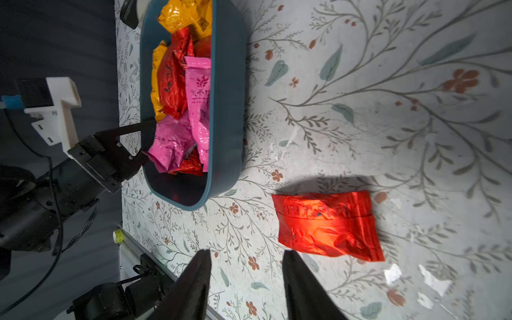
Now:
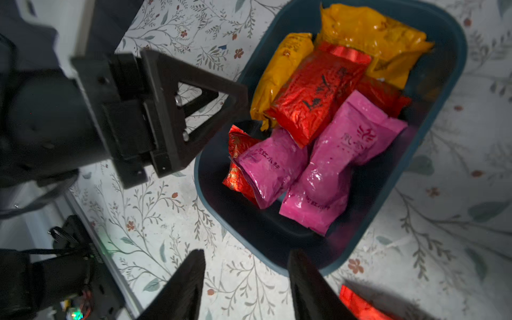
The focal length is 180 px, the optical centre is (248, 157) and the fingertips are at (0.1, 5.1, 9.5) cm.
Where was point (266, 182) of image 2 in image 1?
[162, 154]
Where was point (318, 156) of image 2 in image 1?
[190, 117]
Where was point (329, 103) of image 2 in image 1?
[174, 79]
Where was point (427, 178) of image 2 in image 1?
[286, 75]
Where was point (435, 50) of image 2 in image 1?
out of view
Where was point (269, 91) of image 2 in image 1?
[155, 97]
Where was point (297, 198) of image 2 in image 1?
[202, 153]
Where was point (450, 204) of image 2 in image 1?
[308, 82]
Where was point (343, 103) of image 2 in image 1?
[185, 71]
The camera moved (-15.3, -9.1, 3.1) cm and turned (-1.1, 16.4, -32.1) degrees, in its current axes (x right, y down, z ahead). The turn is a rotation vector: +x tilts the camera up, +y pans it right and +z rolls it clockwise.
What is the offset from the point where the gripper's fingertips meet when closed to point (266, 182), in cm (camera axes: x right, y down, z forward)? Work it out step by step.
Same point in image 1: (162, 154)
Lens distortion: small
With the camera's turn undone = (162, 154) rotated by (1.1, -16.4, 32.1) degrees = (109, 79)
Shift in x = 109 - 266 = -157 px
Pixels from centre = 109 - 248 = -139 px
Depth = (focal length · move right - pixels from centre · move ahead) / shift = (180 · (-15.3) - (-139) · 3.1) / (-157) = (-2754 - (-430.9)) / (-157) = -2323.1 / (-157) = 14.8 cm
Right of the camera = (x - centre x) · depth / focal length = (266 - 248) · 14.8 / 180 = 1.5 cm
Down from the camera = (y - centre y) · depth / focal length = (182 - 157) · 14.8 / 180 = 2.1 cm
From the fingertips = (right, down, depth) - fingertips = (1.5, 2.1, 14.8) - (0.1, 5.1, 9.5) = (1.4, -3.0, 5.3) cm
Is that point where the fingertips would close? no
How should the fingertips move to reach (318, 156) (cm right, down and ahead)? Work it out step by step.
Same point in image 1: (190, 117)
Lens distortion: small
With the camera's turn undone = (190, 117) rotated by (1.1, -16.4, 32.1) degrees = (165, 65)
Shift in x = 165 - 318 = -153 px
Pixels from centre = 165 - 248 = -83 px
Depth = (focal length · move right - pixels from centre · move ahead) / shift = (180 · (-15.3) - (-83) · 3.1) / (-153) = (-2754 - (-257.3)) / (-153) = -2496.7 / (-153) = 16.3 cm
Right of the camera = (x - centre x) · depth / focal length = (318 - 248) · 16.3 / 180 = 6.3 cm
Down from the camera = (y - centre y) · depth / focal length = (156 - 157) · 16.3 / 180 = -0.1 cm
From the fingertips = (right, down, depth) - fingertips = (6.3, -0.1, 16.3) - (0.1, 5.1, 9.5) = (6.2, -5.2, 6.8) cm
Is that point where the fingertips would close? no
